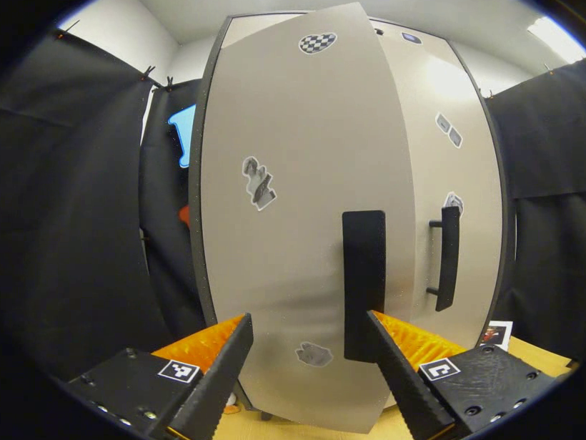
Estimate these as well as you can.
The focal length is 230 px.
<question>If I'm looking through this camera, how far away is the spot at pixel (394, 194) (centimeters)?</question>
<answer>18.4 centimeters</answer>
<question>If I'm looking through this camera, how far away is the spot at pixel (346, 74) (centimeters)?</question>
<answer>19.2 centimeters</answer>
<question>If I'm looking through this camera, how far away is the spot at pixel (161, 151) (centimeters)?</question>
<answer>80.1 centimeters</answer>
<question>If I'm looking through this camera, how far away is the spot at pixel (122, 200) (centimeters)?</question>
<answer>65.9 centimeters</answer>
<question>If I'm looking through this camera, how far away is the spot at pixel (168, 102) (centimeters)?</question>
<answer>79.1 centimeters</answer>
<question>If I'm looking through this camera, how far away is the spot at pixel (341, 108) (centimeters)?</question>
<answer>19.7 centimeters</answer>
